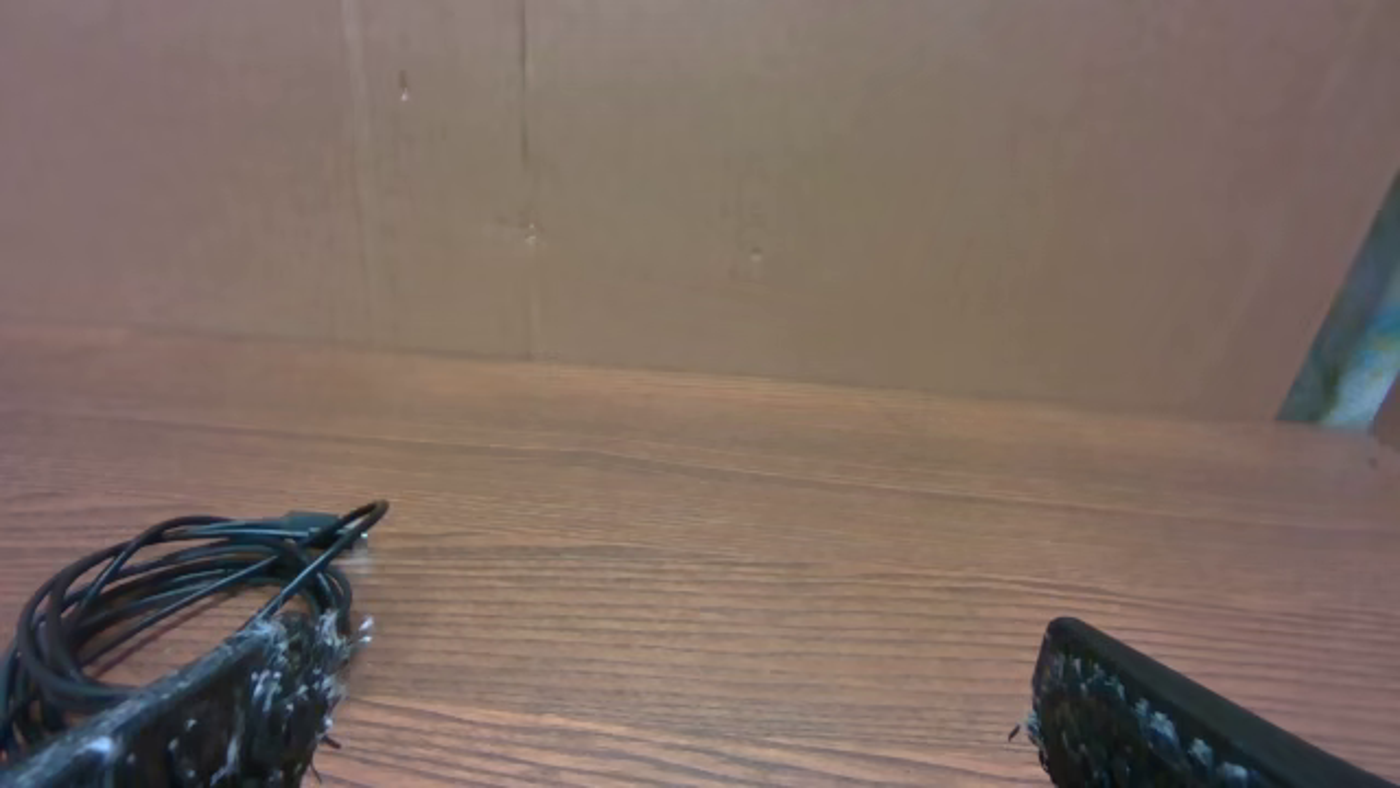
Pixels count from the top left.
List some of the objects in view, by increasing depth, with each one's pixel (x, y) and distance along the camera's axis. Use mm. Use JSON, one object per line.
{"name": "black coiled cable", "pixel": [99, 603], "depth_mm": 333}
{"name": "brown cardboard panel", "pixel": [1101, 204], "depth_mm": 556}
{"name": "brown cardboard panel", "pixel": [184, 165], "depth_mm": 604}
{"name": "brown cardboard panel", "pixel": [447, 230], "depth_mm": 610}

